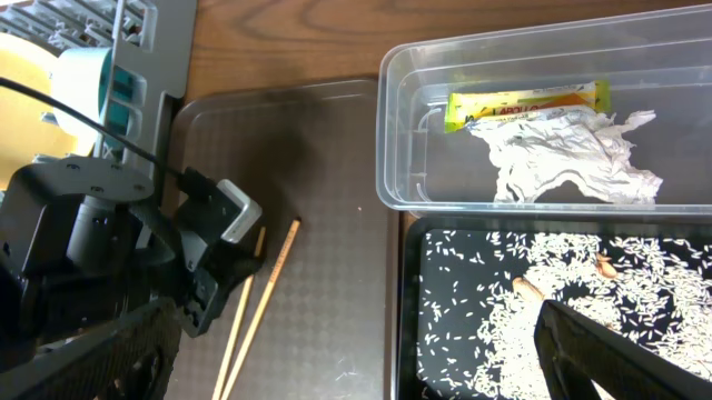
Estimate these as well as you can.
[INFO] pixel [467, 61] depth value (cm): 30
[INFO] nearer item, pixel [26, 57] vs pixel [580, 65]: pixel [580, 65]
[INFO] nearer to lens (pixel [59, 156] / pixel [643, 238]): pixel [643, 238]
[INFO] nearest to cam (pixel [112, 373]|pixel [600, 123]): pixel [112, 373]
